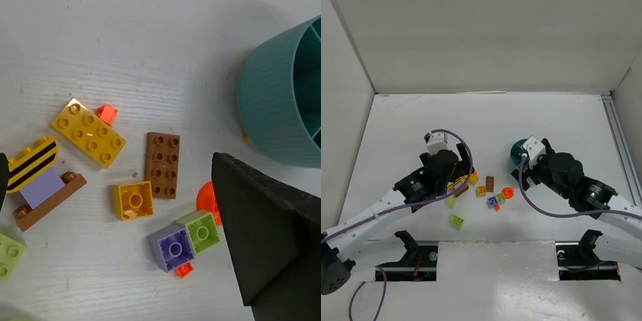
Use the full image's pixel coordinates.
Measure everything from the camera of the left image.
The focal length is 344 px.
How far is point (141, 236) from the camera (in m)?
0.330
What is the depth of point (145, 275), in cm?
32.7
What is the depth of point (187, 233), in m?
0.320
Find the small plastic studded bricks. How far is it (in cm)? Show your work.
Location: (88, 133)
Edges: (60, 111), (117, 156)
Apparent span = √((117 - 60)² + (156 - 111)²) = 73 px
Actual span ≈ 6.4 cm
Depth = focal length · actual span / apparent span = 344 · 6.4 / 73 = 30.2 cm
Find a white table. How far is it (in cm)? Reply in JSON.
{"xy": [14, 13], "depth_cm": 31.0}
